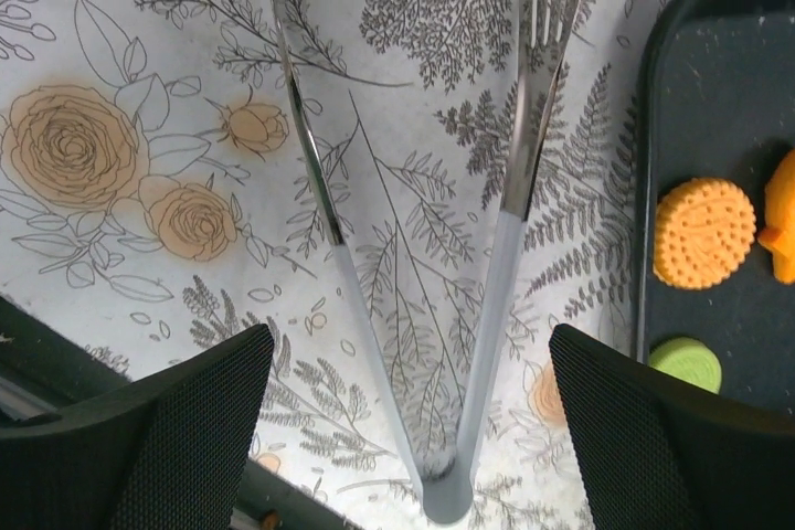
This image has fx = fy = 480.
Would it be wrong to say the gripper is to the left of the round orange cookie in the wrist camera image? No
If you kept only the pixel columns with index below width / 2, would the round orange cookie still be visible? No
